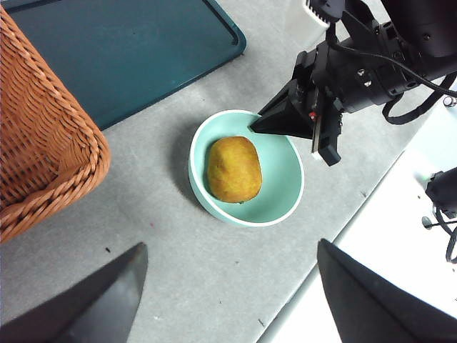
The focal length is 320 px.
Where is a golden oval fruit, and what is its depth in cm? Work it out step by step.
Pixel: (233, 169)
Opposite edges: (229, 136), (237, 202)
Size in pixels = sqrt((237 - 229)^2 + (202 - 136)^2) = 66 px
Physical size: about 6.7 cm
Depth = focal length * physical size / size in pixels = 320 * 6.7 / 66 = 32.5 cm
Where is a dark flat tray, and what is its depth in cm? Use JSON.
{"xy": [129, 50], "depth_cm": 36.4}
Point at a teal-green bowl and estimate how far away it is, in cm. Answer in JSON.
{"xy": [282, 186], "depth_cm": 34.5}
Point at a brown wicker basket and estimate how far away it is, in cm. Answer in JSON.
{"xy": [36, 128], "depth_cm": 27.7}
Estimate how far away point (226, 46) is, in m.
0.427
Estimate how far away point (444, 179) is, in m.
0.459
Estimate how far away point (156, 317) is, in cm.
27.9
